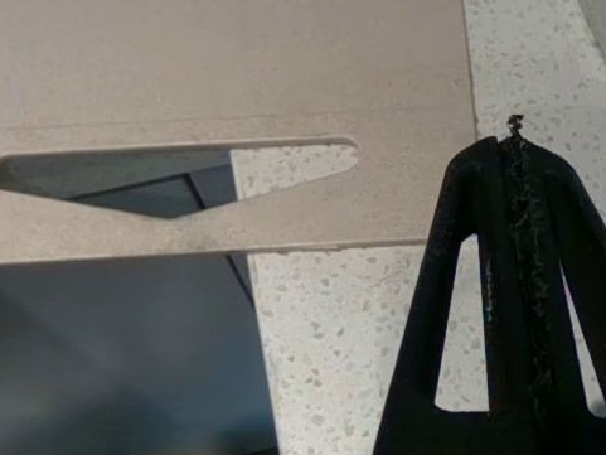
Am I right that the surface at x=596, y=122 is closer to the camera than the surface at x=56, y=450, or not? Write 1 for yes and 0 for no.
1
For this image, determine the depth of the surface at x=45, y=311.
549 mm
I need to know if the surface at x=392, y=201 is closer than 180 mm to the camera. Write 1 for yes and 0 for no.
0
Camera-to-surface at x=97, y=49 range?
384 mm
Is it more than 260 mm from the camera to the surface at x=177, y=160? Write 1 for yes and 0 for no.
1
Depth of the surface at x=199, y=57 from the viewer?
375 mm
The surface at x=596, y=122 is how far from the surface at x=392, y=201?
97 mm
Distance between the surface at x=45, y=311 and the surface at x=97, y=49 please
223 mm
